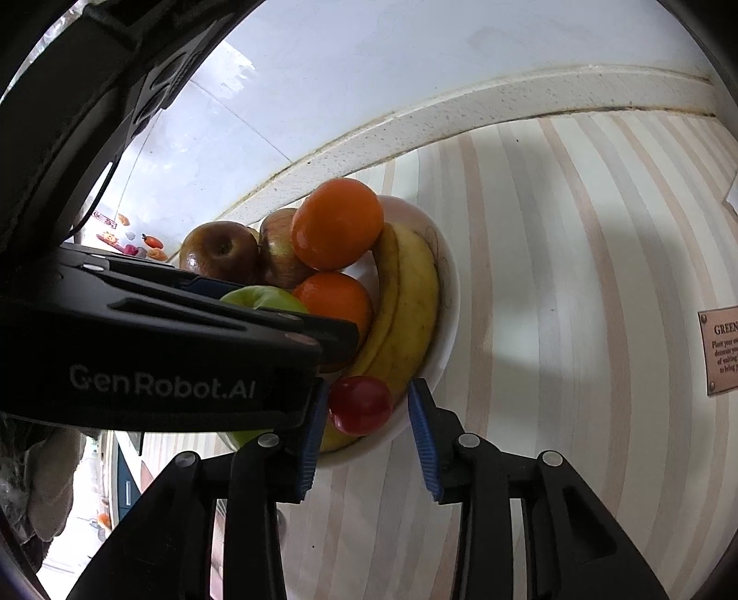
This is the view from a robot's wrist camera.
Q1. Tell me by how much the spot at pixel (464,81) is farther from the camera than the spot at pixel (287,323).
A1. Depth-wise, the spot at pixel (464,81) exceeds the spot at pixel (287,323) by 11cm.

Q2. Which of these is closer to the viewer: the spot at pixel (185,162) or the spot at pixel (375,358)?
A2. Looking at the spot at pixel (185,162) and the spot at pixel (375,358), the camera sits closer to the spot at pixel (375,358).

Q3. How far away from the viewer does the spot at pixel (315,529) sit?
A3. The spot at pixel (315,529) appears at a camera distance of 16cm.

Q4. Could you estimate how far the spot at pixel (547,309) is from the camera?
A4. Judging by eye, the spot at pixel (547,309) is 14cm from the camera.

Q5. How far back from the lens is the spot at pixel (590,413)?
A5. The spot at pixel (590,413) sits 10cm from the camera.

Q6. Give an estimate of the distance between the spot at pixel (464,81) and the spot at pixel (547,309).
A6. Between the spot at pixel (464,81) and the spot at pixel (547,309), the distance is 22cm.

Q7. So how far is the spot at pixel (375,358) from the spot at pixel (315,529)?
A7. Measured in 3D, the distance from the spot at pixel (375,358) to the spot at pixel (315,529) is 14cm.

